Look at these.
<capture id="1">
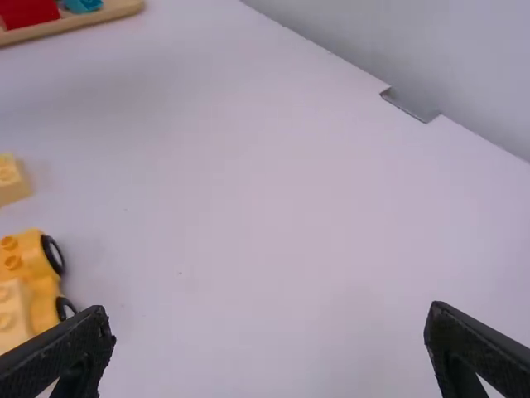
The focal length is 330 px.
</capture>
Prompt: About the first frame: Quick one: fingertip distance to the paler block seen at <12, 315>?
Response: 14.6cm.

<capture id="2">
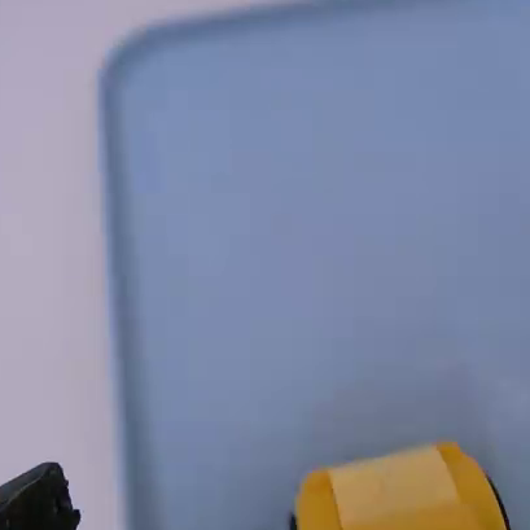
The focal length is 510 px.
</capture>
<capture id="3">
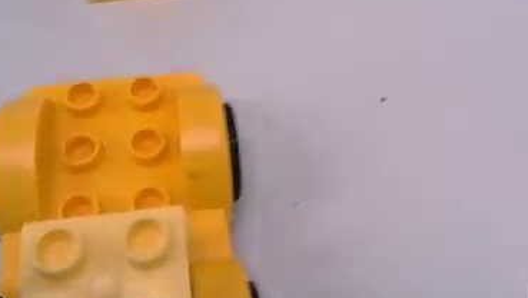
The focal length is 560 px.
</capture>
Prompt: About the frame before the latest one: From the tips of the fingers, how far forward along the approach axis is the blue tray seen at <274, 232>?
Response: 12.7cm.

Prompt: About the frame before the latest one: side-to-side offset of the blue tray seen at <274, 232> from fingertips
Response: Left 1.7cm.

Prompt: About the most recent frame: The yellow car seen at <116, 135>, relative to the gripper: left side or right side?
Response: Left.

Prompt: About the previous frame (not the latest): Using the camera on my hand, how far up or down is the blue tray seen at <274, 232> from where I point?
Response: Up 0.9cm.

